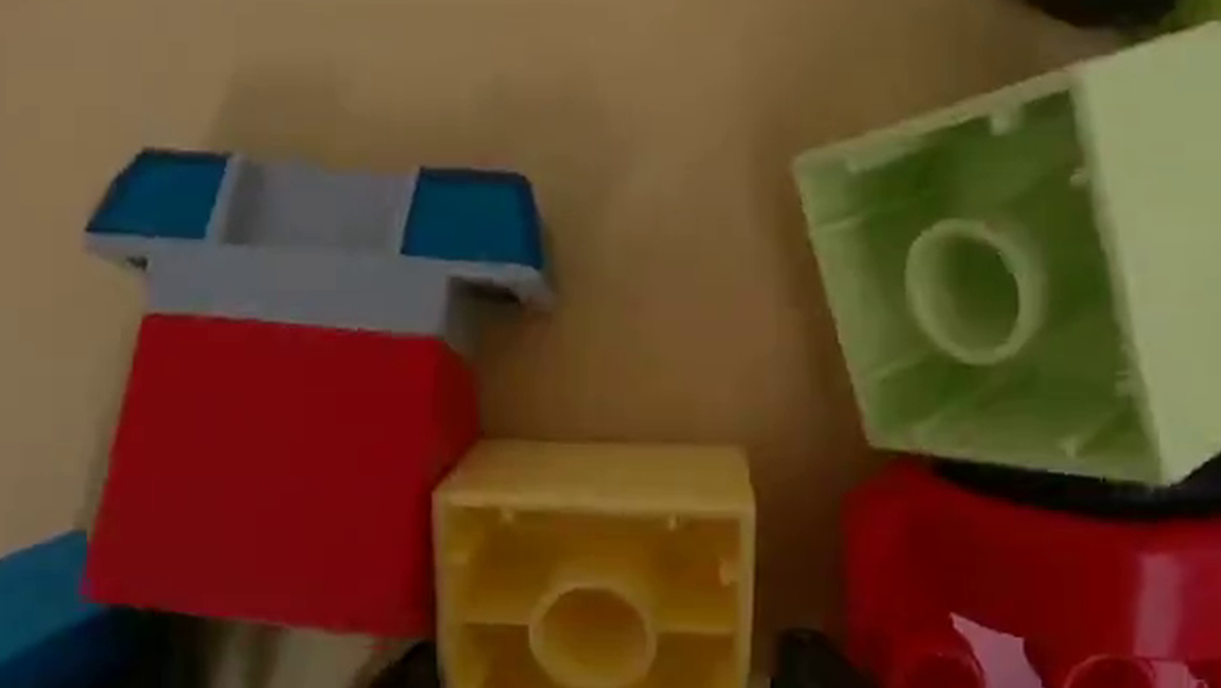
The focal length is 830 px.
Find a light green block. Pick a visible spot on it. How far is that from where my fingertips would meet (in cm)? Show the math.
Where the fingertips would meet: at (616, 682), depth: about 9.5 cm
Light green block: at (1044, 248), depth: about 6.7 cm
Ahead = object depth - fingertip depth = 6.7 - 9.5 = -2.8 cm
Right of the fingertips: about 3.5 cm
Down from the fingertips: about -4.5 cm
Distance = sqrt(ahead^2 + right^2 + down^2) = sqrt((-2.8)^2 + 3.5^2 + (-4.5)^2) = 6.4 cm
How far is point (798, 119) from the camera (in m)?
0.094
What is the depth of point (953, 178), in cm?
7.6
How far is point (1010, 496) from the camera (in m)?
0.079
